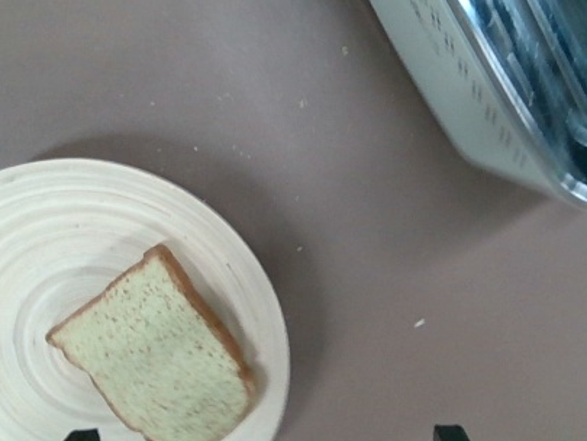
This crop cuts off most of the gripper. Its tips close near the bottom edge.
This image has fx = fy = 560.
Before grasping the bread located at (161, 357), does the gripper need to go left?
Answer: yes
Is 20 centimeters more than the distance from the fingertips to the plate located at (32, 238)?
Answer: no
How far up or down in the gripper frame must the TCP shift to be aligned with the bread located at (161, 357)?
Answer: down by 5.9 centimeters
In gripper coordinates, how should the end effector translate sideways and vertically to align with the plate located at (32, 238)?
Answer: left by 18.2 centimeters and up by 2.8 centimeters
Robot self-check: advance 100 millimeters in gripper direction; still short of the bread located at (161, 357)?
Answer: yes
